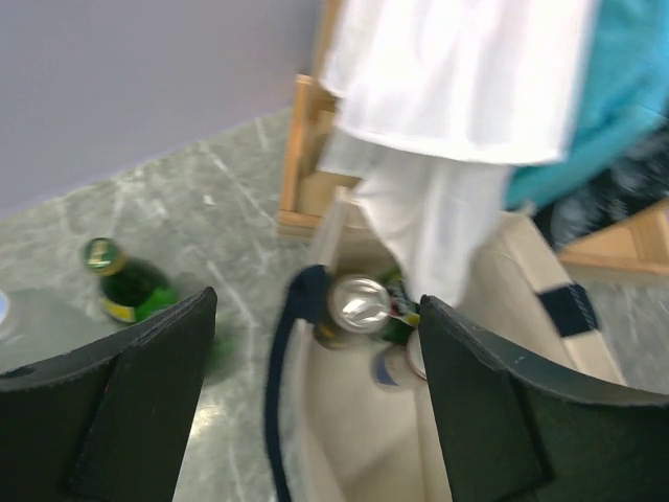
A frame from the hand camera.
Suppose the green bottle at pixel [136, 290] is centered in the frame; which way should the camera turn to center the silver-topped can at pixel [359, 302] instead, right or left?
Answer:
Right
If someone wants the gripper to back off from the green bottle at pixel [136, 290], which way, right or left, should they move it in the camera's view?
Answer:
Right
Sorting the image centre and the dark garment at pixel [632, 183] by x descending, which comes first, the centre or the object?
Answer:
The object
